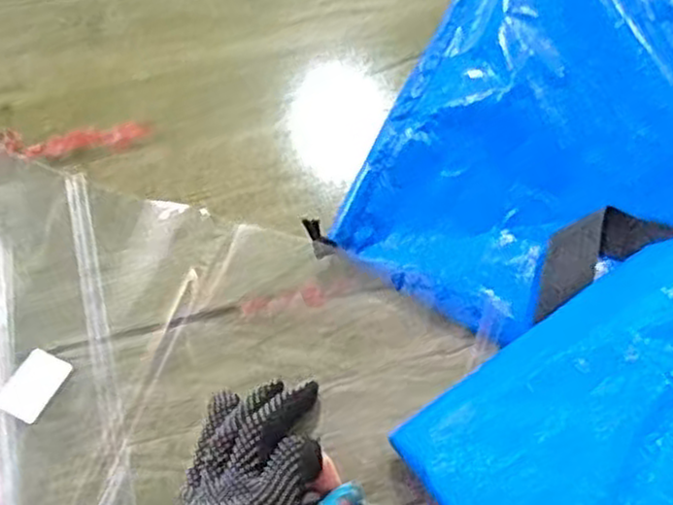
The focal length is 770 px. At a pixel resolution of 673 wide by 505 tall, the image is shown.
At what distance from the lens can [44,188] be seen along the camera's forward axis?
526 mm

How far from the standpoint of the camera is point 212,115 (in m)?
0.547

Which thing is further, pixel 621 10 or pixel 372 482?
pixel 621 10

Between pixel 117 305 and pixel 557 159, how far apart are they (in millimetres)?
295

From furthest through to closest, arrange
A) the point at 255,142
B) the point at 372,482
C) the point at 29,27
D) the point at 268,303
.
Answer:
the point at 29,27, the point at 255,142, the point at 268,303, the point at 372,482

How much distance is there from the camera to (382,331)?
0.465 meters

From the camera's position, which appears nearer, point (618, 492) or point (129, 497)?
point (618, 492)

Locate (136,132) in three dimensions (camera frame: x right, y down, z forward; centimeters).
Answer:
(-14.2, -8.5, 54.8)

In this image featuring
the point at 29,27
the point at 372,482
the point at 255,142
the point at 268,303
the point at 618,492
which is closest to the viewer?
the point at 618,492

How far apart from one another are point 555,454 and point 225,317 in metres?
0.213

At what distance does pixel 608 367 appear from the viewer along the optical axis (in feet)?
1.191

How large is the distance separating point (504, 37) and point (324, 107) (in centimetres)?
13.5

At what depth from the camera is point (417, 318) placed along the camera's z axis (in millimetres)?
465

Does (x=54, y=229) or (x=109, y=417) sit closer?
(x=109, y=417)

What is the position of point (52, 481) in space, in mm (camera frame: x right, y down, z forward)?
(-157, 127, 427)

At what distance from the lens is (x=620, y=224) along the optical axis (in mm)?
475

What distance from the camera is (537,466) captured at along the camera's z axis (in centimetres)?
35.1

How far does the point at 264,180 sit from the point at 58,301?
0.500 feet

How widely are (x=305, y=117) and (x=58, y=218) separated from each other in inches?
7.11

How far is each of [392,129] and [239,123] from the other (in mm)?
111

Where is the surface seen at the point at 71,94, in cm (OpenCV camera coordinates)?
(-19.6, -11.7, 57.0)

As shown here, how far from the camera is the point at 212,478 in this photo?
39.1 cm

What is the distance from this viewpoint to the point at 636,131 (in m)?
0.494
